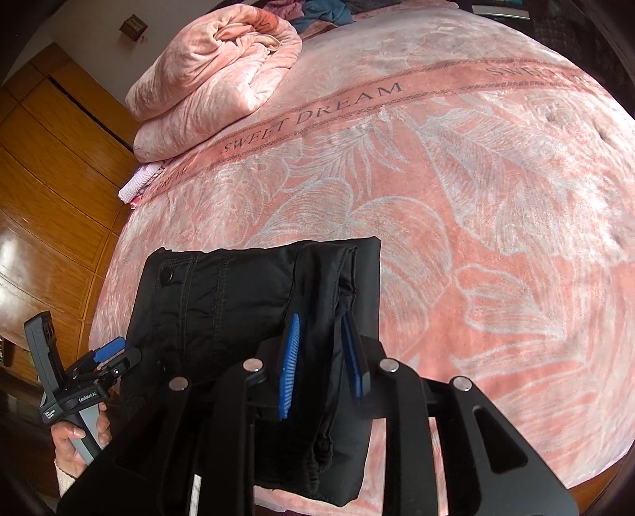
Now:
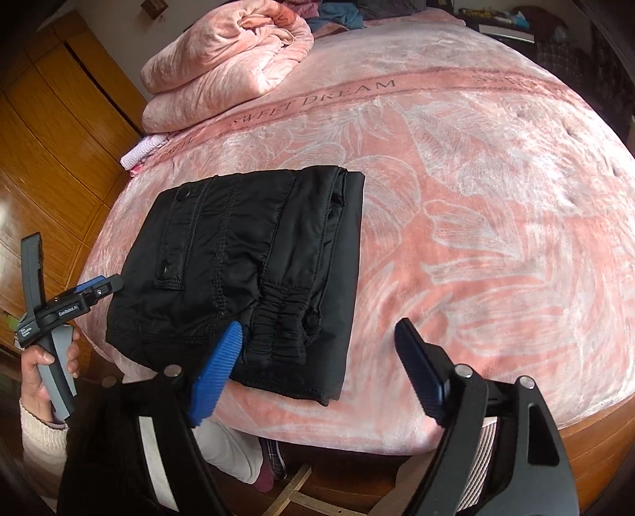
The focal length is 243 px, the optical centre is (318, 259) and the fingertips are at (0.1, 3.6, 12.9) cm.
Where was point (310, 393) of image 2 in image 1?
[328, 501]
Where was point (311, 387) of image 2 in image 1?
[328, 499]
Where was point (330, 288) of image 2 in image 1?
[341, 408]
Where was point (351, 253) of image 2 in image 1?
[367, 350]
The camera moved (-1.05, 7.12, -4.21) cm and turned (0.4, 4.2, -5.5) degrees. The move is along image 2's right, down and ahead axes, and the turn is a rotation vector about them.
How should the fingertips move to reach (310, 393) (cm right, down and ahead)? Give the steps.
Match in image 1: (328, 501)
Lens distortion: too large to triangulate
Depth by eye ≈ 13.9 cm
Right of the camera ≈ -0.6 cm
Down from the camera ≈ 8.6 cm
From the fingertips = (right, down, depth) − fingertips = (-0.6, 8.6, 13.9) − (0.1, 3.6, 12.9) = (-0.7, 5.0, 1.0) cm
Between the fingers? no
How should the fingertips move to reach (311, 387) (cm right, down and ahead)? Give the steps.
Match in image 1: (328, 499)
Lens distortion: too large to triangulate
Depth by eye ≈ 13.8 cm
Right of the camera ≈ -0.5 cm
Down from the camera ≈ 8.1 cm
From the fingertips = (right, down, depth) − fingertips = (-0.5, 8.1, 13.8) − (0.1, 3.6, 12.9) = (-0.6, 4.5, 0.9) cm
Between the fingers? no
